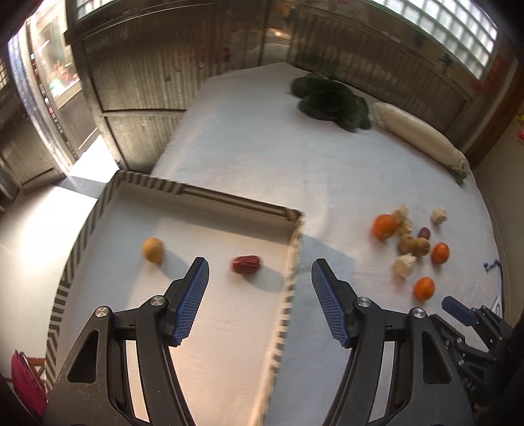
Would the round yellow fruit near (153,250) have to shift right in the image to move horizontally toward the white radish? Yes.
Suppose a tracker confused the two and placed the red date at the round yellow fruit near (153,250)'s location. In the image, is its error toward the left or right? Left.
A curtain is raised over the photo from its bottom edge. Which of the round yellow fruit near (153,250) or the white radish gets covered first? The round yellow fruit.
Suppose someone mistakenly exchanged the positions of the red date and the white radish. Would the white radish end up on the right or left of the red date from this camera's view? Left.
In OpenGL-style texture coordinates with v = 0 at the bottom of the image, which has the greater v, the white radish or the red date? The white radish.
